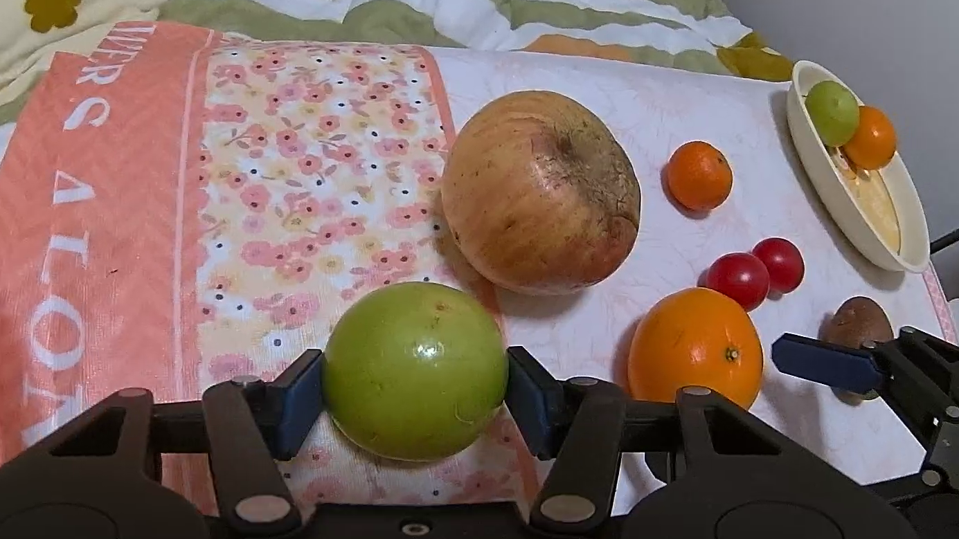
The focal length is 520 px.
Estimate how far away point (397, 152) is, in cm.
21.4
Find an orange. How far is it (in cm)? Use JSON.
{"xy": [696, 337], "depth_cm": 16.0}
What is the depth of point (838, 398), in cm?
21.7
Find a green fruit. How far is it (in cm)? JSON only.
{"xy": [415, 359], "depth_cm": 12.3}
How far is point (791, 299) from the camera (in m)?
0.238
